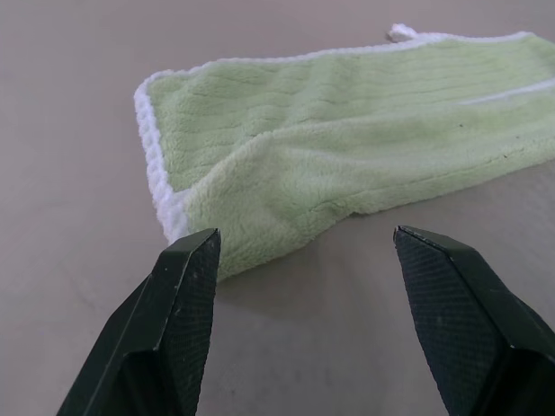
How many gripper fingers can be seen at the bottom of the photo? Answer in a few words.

Two fingers

From this vantage point, how far off is the towel at [346, 142] (millimetres)? Say it as you would aloud.

one hundred eighty-five millimetres

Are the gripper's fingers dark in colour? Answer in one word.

Yes

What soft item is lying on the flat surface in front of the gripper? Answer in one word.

Cloth

